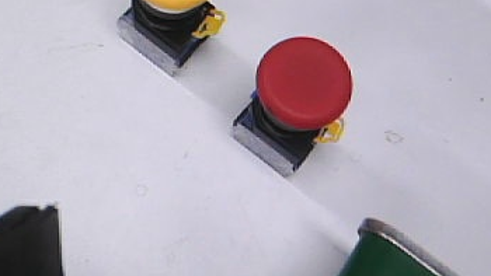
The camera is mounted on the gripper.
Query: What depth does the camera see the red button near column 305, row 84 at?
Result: About 0.269 meters.
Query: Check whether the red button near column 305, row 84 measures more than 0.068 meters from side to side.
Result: No.
